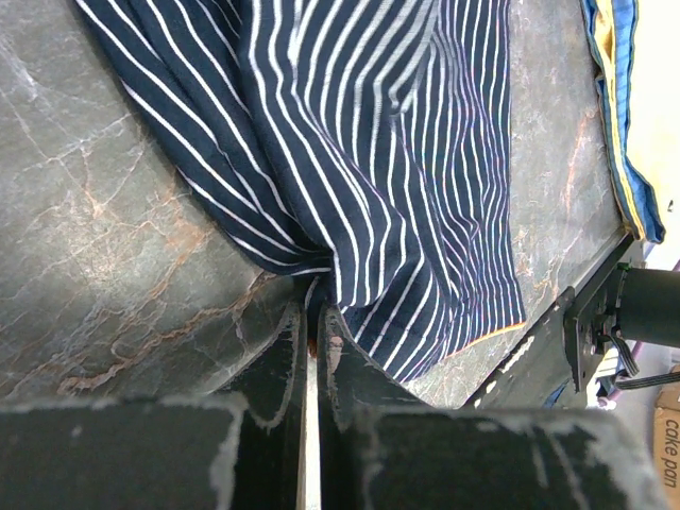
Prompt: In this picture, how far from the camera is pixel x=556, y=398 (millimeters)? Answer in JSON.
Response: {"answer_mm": 337}

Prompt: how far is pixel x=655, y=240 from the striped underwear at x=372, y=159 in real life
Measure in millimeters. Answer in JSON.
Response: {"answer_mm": 386}

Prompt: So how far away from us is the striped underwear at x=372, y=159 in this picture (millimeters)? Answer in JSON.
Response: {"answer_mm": 168}

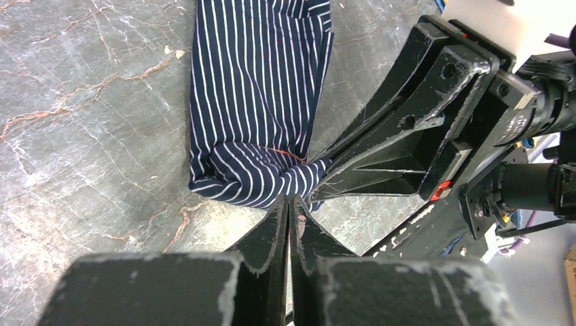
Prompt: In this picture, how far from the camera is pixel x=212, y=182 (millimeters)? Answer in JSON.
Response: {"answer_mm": 188}

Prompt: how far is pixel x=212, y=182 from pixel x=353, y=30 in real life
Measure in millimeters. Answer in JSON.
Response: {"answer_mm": 199}

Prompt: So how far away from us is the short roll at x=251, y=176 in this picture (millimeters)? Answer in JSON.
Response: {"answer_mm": 183}

